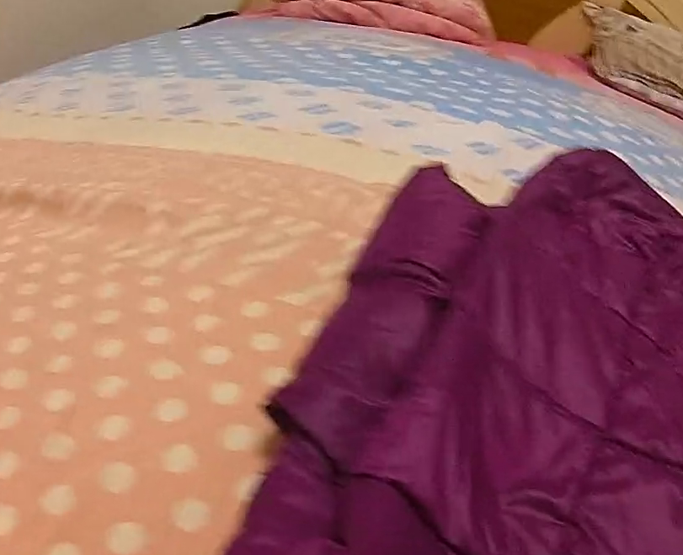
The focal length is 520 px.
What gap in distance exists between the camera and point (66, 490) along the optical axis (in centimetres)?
11.6

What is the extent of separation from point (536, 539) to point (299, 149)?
301 millimetres

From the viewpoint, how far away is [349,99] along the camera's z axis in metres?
0.49

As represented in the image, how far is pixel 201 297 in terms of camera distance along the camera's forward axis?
194 millimetres

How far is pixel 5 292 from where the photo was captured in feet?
0.60

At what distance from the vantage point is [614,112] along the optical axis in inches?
32.38

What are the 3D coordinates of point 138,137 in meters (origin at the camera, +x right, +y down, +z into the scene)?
(-0.146, -0.112, 0.360)

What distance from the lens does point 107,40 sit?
5.863 feet

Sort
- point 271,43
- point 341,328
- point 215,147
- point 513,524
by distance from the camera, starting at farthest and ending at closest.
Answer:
point 271,43 > point 215,147 > point 341,328 > point 513,524

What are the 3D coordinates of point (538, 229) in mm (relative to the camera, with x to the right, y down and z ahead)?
(79, -23, 200)

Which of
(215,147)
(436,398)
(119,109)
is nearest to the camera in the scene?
(436,398)

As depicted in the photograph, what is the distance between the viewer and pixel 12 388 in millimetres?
141

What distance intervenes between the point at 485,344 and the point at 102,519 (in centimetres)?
11.5

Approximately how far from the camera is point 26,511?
0.353 feet

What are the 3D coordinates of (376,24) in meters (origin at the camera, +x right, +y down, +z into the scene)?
(0.098, -0.649, 1.203)

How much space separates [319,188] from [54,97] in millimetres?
385

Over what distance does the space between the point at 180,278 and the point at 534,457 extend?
14.8 centimetres

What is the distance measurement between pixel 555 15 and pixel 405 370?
1747 mm

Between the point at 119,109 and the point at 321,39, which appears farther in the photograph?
the point at 321,39

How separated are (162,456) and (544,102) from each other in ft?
2.42

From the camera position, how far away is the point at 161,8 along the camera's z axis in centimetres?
186.6

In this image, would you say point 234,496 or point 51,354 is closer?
point 234,496

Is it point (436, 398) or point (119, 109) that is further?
point (119, 109)
